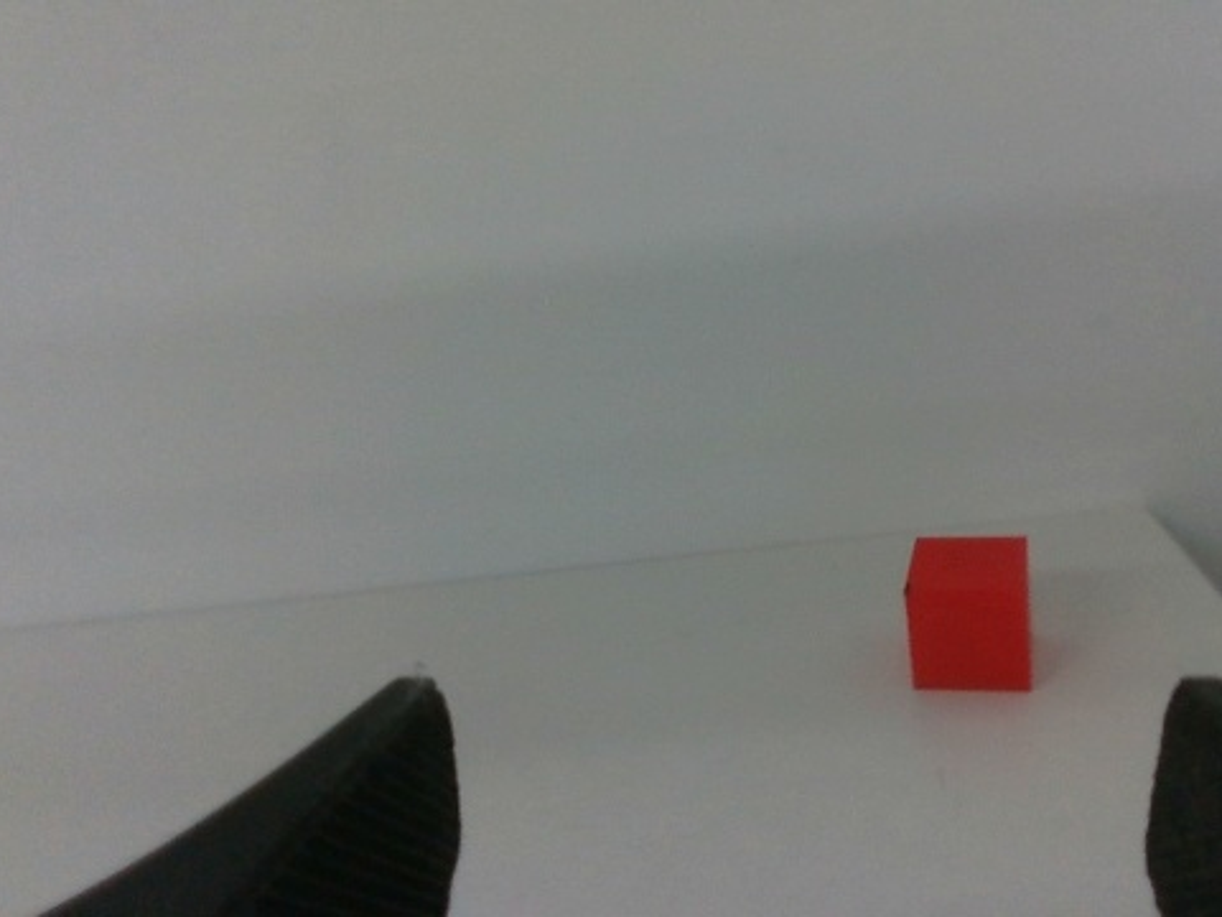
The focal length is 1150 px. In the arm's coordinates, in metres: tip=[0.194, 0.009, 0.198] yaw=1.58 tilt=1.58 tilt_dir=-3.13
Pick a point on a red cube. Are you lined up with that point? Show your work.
Red cube: pixel (971, 612)
Spot straight below the gripper: below the picture
Gap right in the picture ≈ 0.074 m
Gap up in the picture ≈ 0.331 m
Picture right, in the arm's axes = (cos(yaw), sin(yaw)) = (cos(1.58), sin(1.58)) = (-0.009, 1.000)
Picture up, in the arm's axes = (-sin(yaw), cos(yaw)) = (-1.000, -0.009)
Move = gap right · picture right + gap up · picture up = 0.074 · (-0.009, 1.000) + 0.331 · (-1.000, -0.009) = (-0.332, 0.071) m
Target = tip + move = (0.194, 0.009) + (-0.332, 0.071) = (-0.138, 0.080) m
Distance to move = √((-0.332)² + 0.071²) = 0.340 m
Lined up (within 0.02 m)? 0.340 ≥ 0.02, so no
